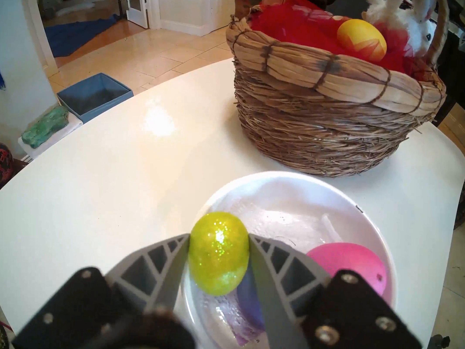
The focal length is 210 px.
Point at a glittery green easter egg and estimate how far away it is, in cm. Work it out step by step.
Location: (218, 247)
Edges: (214, 295), (223, 212)
Size in the image = √((223 − 214)² + (295 − 212)²) = 83 px
Actual size ≈ 4.4 cm
Depth = focal length × actual size / size in the image = 210 × 4.4 / 83 = 11.1 cm
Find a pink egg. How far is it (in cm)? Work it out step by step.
Location: (334, 256)
Edges: (313, 248), (386, 276)
Size in the image = √((386 − 313)² + (276 − 248)²) = 78 px
Actual size ≈ 4.4 cm
Depth = focal length × actual size / size in the image = 210 × 4.4 / 78 = 11.8 cm
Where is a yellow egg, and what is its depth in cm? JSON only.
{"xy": [359, 36], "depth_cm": 17.3}
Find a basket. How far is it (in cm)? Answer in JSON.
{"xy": [322, 112], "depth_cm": 16.1}
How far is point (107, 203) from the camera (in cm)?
19.8
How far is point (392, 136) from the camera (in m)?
0.17
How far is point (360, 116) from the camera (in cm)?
15.2
